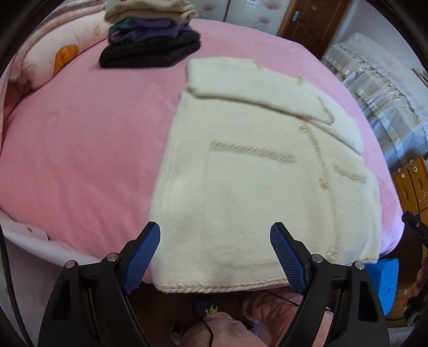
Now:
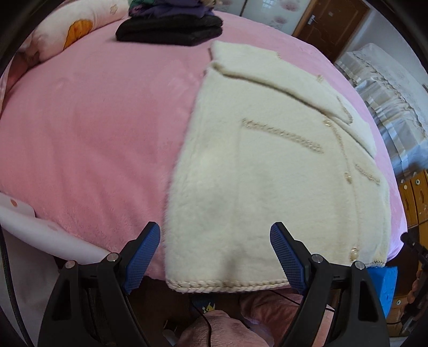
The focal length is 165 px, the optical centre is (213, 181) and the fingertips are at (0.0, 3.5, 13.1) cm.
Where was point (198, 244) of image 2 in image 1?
[174, 255]
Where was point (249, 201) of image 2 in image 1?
[214, 218]
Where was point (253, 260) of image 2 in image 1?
[222, 266]
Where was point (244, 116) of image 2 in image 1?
[213, 139]
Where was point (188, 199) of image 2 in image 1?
[162, 220]
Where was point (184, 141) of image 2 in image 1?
[159, 171]
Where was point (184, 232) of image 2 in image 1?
[161, 246]
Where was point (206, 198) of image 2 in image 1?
[177, 219]
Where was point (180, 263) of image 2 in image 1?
[161, 269]
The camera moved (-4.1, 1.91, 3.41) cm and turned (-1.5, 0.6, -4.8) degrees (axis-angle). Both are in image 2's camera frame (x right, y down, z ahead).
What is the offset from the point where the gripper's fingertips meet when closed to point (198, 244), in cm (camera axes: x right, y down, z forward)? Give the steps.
Match in image 1: (174, 255)
Lens distortion: too large to triangulate
Depth by eye ≈ 14.5 cm
Right of the camera ≈ -1.4 cm
Down from the camera ≈ 5.9 cm
Offset = (right, down, depth) − fingertips = (-1.4, 5.9, 14.5) − (0.0, 3.5, 13.1) = (-1.4, 2.4, 1.4) cm
Would the fingertips close on that exact spot? no
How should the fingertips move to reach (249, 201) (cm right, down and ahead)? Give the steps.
Match in image 1: (214, 218)
Lens distortion: small
Corrected for the turn = (214, 218) rotated by (1.5, -0.6, 4.8) degrees = (209, 213)
Parallax in x = 209 − 249 = -40 px
Pixels from centre = 209 − 213 = -4 px
Depth = (focal length × move right − pixels from centre × move ahead) / parallax = (165 × (-4.1) − (-4) × 3.41) / (-40) = (-676.5 − (-13.64)) / (-40) = -662.86 / (-40) = 16.6 cm
Right of the camera = (x − centre x) × depth / focal length = (249 − 213) × 16.6 / 165 = 3.6 cm
Down from the camera = (y − centre y) × depth / focal length = (201 − 181) × 16.6 / 165 = 2.0 cm
Offset = (right, down, depth) − fingertips = (3.6, 2.0, 16.6) − (0.0, 3.5, 13.1) = (3.6, -1.5, 3.5) cm
Would the fingertips close on that exact spot? no
